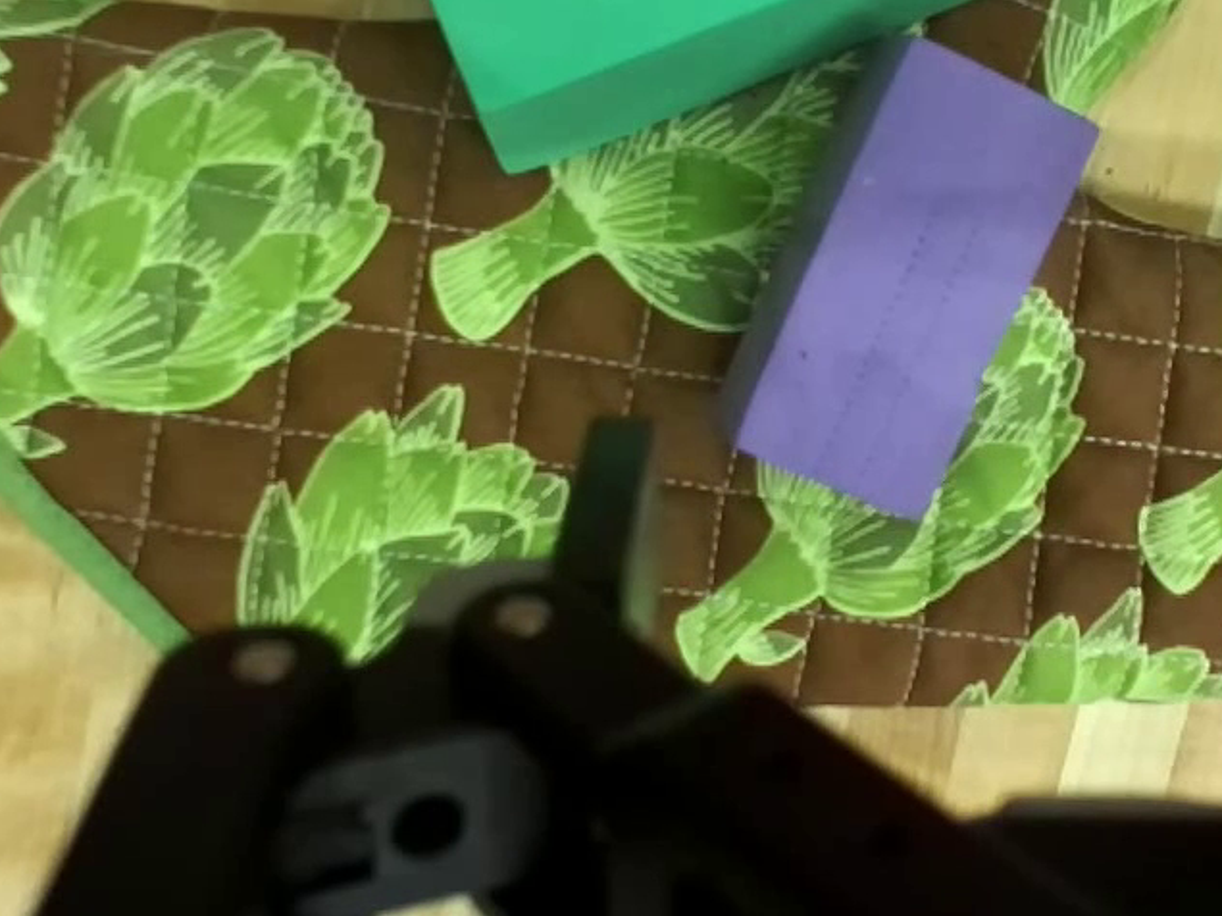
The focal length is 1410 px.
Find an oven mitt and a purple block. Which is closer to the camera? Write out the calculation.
Oven mitt: at (278, 331), depth ≈ 26.5 cm
Purple block: at (945, 187), depth ≈ 24.1 cm
Compare the depths: 24.1 < 26.5
Answer: purple block
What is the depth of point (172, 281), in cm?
25.9
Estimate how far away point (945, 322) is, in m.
0.244
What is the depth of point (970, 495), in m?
0.284
